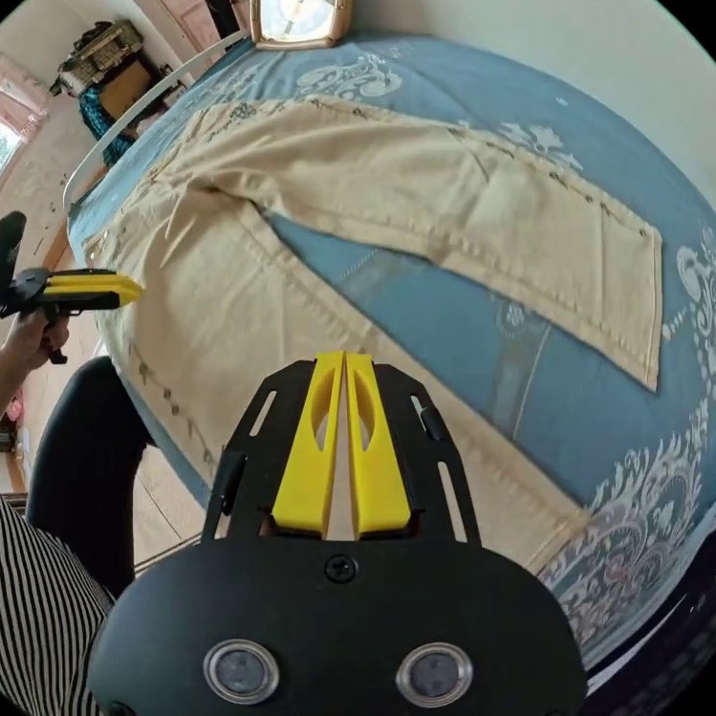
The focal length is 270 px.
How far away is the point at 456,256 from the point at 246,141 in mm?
399

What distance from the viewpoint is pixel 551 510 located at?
0.198 meters

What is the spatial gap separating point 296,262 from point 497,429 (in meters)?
0.275

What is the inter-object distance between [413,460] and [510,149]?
1.420 ft

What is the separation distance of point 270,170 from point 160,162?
1.242 feet

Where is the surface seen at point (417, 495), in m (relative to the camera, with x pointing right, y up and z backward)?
(0.016, -0.036, -0.064)

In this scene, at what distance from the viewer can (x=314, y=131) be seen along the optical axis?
0.324 metres

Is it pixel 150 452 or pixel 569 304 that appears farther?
pixel 150 452

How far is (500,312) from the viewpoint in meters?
0.248

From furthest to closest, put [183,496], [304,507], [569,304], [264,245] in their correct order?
[183,496]
[264,245]
[569,304]
[304,507]

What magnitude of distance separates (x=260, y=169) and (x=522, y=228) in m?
0.355

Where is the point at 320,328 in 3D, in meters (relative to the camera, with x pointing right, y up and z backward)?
(-0.038, 0.031, -0.273)

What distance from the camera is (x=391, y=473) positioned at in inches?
2.75

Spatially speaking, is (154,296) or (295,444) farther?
(154,296)

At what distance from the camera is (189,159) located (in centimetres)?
37.9

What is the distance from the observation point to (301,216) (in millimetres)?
302

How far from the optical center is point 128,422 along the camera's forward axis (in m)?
0.331

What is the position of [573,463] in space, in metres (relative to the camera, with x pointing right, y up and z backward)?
(0.216, -0.102, -0.206)

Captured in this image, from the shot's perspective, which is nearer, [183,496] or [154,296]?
[154,296]

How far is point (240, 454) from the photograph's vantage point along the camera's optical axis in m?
0.070

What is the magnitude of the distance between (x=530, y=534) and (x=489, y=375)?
0.166 m

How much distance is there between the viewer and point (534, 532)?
0.645ft

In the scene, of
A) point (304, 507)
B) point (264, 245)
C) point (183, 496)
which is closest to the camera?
point (304, 507)
